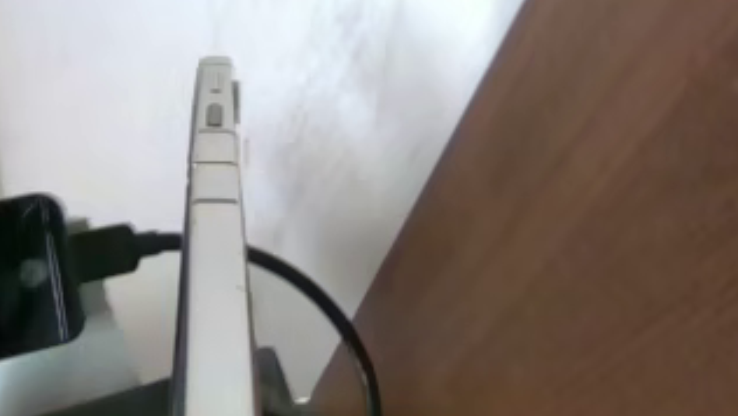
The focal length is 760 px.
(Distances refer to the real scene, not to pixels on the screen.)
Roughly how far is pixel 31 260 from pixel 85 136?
1.187 ft

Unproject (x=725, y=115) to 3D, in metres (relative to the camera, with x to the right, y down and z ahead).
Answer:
(0.165, -0.044, 0.393)

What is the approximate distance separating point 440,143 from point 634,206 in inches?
8.65

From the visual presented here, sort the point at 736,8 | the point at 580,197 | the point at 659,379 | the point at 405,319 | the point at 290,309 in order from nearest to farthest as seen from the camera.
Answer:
1. the point at 736,8
2. the point at 659,379
3. the point at 580,197
4. the point at 405,319
5. the point at 290,309

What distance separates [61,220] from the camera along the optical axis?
0.20m

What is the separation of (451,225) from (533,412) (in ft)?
0.54

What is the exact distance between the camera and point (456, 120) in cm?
62.8

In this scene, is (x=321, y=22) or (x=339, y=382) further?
(x=339, y=382)

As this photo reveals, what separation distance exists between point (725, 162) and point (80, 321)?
31.6 centimetres

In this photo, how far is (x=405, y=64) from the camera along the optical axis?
55.8 centimetres

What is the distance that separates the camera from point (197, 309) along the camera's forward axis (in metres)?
0.09

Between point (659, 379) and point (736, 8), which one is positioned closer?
point (736, 8)

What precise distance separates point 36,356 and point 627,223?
0.35m

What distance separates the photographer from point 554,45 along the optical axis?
511 millimetres

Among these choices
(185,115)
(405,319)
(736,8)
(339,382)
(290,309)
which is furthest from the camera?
(339,382)

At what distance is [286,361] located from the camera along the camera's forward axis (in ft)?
3.03

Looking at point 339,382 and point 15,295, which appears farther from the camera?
point 339,382

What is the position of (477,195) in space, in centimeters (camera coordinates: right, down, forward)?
(8.0, -1.0, 61.0)

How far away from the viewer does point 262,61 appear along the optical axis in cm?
51.9

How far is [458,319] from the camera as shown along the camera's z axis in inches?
25.42

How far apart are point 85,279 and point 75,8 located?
0.957 ft

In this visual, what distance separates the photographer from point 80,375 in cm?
20.2

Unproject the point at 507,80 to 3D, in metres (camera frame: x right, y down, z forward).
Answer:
(0.096, -0.091, 0.565)
